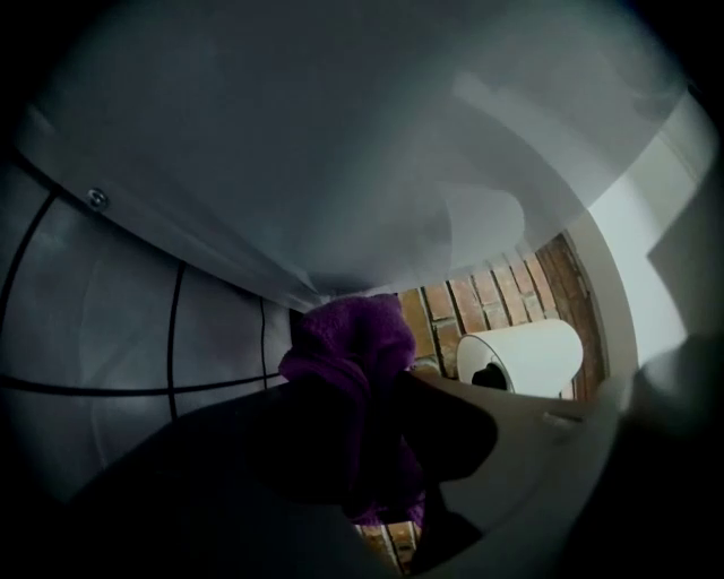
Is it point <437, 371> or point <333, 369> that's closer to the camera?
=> Point <333, 369> is the nearer one.
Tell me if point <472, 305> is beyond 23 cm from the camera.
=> yes
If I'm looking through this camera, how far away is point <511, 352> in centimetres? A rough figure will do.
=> Estimated at 16 cm.
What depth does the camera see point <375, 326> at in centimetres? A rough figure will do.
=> Close to 9 cm.
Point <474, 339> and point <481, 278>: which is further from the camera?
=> It's point <481, 278>.
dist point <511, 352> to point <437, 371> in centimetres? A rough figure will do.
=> Somewhere around 16 cm.
